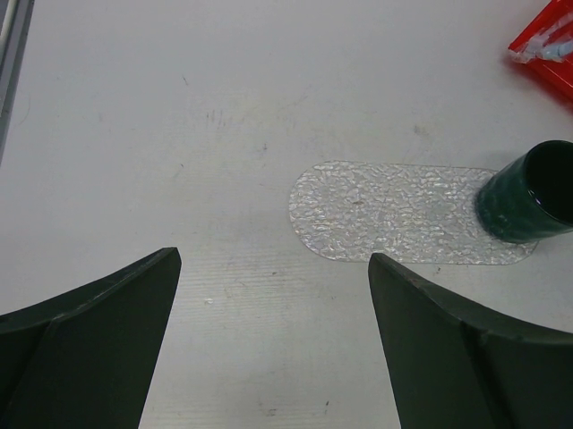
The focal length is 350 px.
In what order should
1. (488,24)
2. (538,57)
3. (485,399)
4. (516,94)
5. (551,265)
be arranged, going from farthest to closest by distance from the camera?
(488,24) → (516,94) → (538,57) → (551,265) → (485,399)

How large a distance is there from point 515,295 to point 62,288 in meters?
0.472

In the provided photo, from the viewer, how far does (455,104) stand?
45.0 centimetres

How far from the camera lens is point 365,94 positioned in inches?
17.43

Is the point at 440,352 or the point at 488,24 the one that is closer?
the point at 440,352

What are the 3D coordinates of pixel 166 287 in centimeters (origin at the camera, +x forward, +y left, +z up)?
(13.6, 4.5, -2.7)

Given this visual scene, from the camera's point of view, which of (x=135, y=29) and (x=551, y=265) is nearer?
(x=551, y=265)

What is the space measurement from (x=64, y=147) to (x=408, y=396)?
0.423 metres

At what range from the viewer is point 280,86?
0.436m

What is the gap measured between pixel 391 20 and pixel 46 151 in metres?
0.471

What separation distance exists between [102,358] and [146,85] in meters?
0.404

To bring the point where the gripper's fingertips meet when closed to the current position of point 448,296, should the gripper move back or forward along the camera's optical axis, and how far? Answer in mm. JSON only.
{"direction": "back", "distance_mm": 54}

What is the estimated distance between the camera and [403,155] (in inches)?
16.55

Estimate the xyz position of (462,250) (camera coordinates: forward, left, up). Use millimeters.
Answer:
(389, -198, -36)

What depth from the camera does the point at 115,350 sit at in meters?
0.096

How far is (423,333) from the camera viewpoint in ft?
0.298

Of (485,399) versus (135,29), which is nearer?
(485,399)

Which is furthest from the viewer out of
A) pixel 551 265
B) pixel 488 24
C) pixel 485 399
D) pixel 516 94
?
pixel 488 24

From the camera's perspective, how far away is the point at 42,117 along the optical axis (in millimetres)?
398

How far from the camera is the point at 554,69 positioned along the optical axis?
439 millimetres

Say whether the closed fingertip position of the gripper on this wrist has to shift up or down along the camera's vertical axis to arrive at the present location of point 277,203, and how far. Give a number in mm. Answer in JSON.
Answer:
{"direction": "up", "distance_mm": 34}

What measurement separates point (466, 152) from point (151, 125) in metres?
0.378

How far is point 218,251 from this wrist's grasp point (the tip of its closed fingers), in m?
0.228

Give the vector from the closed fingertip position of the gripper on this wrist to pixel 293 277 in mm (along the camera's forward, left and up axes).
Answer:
(217, -14, -44)

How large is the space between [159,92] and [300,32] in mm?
201

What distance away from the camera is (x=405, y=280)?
107 mm

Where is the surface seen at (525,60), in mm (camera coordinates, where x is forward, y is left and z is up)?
(431, -299, 196)
